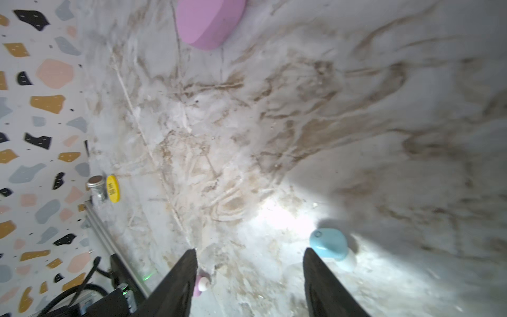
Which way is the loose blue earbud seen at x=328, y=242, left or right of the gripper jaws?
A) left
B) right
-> B
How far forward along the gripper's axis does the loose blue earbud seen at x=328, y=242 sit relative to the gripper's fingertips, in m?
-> 0.014 m
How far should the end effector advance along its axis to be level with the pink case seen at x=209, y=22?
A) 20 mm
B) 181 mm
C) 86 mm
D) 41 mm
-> C
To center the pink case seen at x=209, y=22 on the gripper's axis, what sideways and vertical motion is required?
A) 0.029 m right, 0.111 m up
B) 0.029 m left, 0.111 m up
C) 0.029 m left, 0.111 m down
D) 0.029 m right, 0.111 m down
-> B
